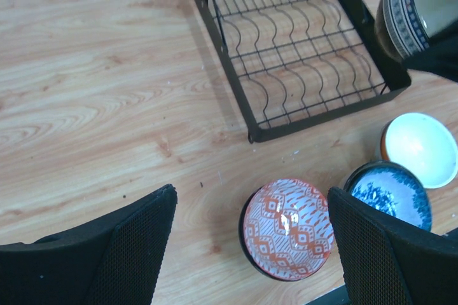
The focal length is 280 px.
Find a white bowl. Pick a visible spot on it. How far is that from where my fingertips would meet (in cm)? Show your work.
Where the fingertips would meet: pixel (251, 189), depth ≈ 14.9 cm
White bowl: pixel (420, 144), depth ≈ 43.8 cm
Ahead = object depth − fingertip depth = 43.8 − 14.9 = 28.9 cm
Right of the fingertips ≈ 27.2 cm
Down from the fingertips ≈ -3.6 cm
Straight-line distance = √(ahead² + right² + down²) = √(28.9² + 27.2² + (-3.6)²) = 39.8 cm
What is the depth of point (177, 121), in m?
0.440
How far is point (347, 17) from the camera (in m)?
0.542
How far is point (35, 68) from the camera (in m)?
0.432
